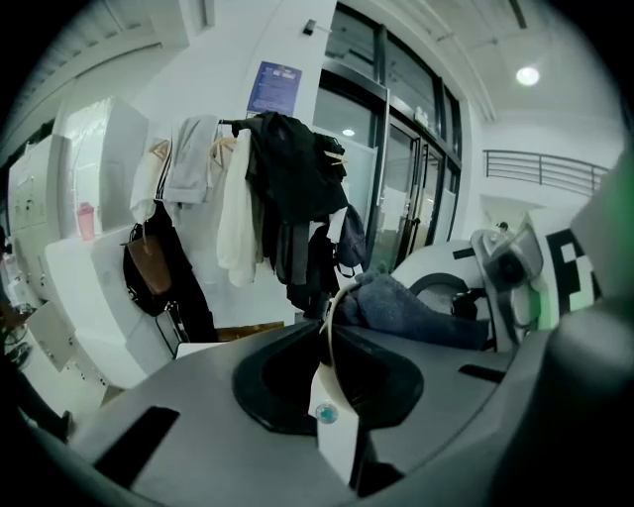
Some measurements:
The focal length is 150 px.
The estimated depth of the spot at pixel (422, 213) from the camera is 2.144 m.
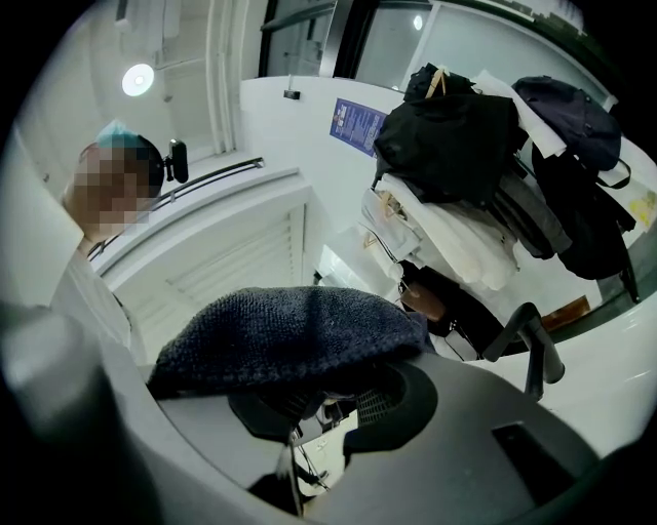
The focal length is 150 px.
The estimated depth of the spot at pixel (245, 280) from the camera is 2.464 m.
